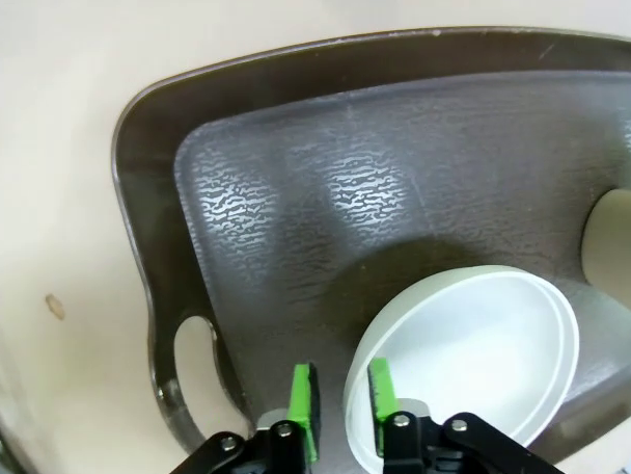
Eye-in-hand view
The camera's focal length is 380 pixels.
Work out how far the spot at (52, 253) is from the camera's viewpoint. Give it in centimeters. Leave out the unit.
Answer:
14.5
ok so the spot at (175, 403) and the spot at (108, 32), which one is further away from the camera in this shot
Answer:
spot at (175, 403)
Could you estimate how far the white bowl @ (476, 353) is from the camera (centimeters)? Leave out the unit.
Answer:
16.8
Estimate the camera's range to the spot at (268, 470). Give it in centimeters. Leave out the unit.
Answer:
8.9
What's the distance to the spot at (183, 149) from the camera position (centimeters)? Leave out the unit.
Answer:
14.8
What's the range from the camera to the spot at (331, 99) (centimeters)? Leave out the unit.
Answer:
15.7
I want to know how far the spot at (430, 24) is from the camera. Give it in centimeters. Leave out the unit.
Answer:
15.9
